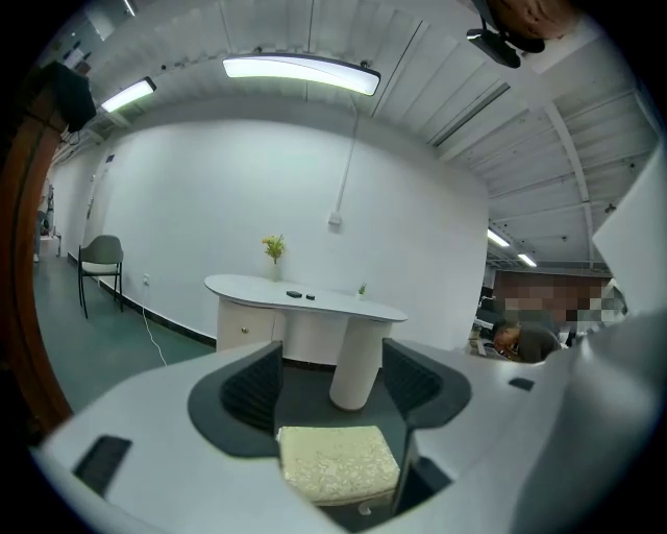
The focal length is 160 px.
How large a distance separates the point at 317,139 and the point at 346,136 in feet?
0.907

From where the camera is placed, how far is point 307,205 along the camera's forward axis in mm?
1189

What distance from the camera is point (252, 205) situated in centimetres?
112.7

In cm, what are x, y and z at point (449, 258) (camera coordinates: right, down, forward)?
(117.2, -10.0, 140.2)

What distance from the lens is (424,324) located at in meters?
1.383

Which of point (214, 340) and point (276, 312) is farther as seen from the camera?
point (214, 340)

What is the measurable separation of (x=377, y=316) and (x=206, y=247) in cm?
138.3

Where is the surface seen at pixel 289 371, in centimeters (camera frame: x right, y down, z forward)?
(-38.7, 87.8, 116.0)

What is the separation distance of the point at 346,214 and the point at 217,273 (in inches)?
45.81

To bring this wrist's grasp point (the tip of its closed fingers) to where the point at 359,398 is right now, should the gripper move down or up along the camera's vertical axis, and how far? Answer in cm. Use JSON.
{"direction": "down", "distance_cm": 83.1}

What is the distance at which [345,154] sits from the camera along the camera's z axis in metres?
1.214

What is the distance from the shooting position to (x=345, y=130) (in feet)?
3.958

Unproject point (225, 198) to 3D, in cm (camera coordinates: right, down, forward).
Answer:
(-90.7, -57.5, 109.1)

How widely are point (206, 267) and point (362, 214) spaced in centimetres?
136.7

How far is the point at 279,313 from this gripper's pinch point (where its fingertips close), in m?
0.725

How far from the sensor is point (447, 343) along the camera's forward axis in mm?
1445

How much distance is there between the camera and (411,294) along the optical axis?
134.5 cm

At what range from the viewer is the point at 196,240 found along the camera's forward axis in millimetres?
1067

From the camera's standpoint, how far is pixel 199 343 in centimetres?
110.2

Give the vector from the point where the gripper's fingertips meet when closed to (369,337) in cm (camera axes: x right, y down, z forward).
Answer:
(19.2, 35.3, 75.3)

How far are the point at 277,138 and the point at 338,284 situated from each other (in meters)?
1.405

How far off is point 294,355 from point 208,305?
847 millimetres

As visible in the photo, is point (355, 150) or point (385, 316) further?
point (355, 150)

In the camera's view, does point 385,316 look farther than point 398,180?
No

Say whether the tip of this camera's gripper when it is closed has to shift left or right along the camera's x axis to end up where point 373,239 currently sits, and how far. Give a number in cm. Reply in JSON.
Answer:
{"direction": "right", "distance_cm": 31.2}
